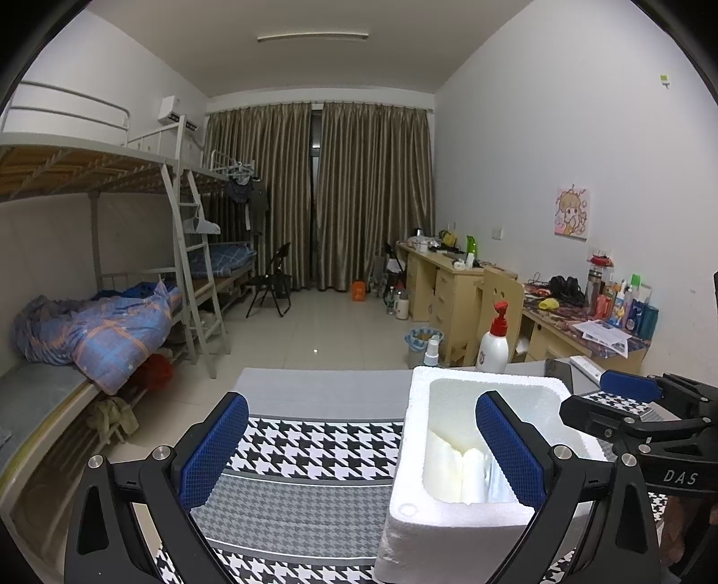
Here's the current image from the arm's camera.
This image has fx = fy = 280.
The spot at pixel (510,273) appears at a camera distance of 6.3 feet.
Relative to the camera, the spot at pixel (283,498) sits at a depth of 0.9 feet.
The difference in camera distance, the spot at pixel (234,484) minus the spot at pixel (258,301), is -10.0 feet.
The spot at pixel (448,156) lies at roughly 9.8 feet from the camera.
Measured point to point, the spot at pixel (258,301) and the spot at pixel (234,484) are 10.8 feet apart.
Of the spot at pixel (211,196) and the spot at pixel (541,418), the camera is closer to the spot at pixel (541,418).
